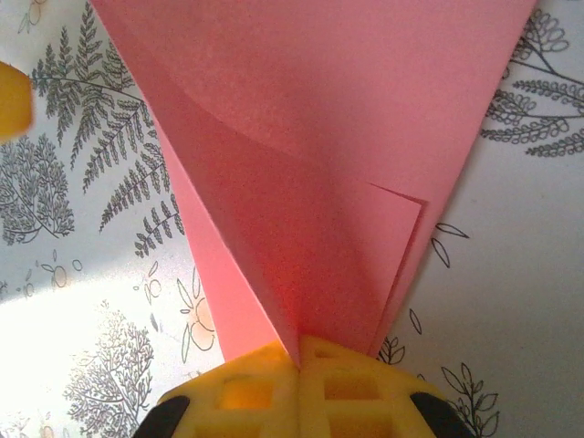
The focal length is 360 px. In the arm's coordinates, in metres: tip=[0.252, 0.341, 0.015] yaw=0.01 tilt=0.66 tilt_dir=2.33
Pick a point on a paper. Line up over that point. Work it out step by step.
Paper: at (371, 91)
Where the gripper would land: (303, 351)
Gap right in the image ≈ 0.022 m
Gap up in the image ≈ 0.065 m
Image right, in the arm's axes = (cos(yaw), sin(yaw)) = (cos(0.01), sin(0.01)) = (1.000, 0.010)
Image up, in the arm's axes = (-sin(yaw), cos(yaw)) = (-0.010, 1.000)
Move = gap right · image right + gap up · image up = 0.022 · (1.000, 0.010) + 0.065 · (-0.010, 1.000) = (0.021, 0.065) m
Goal = tip + move = (0.252, 0.341) + (0.021, 0.065) = (0.273, 0.406) m
Length of the move = √(0.021² + 0.065²) = 0.068 m
Lined up to begin with (within 0.02 m)? 0.068 ≥ 0.02, so no
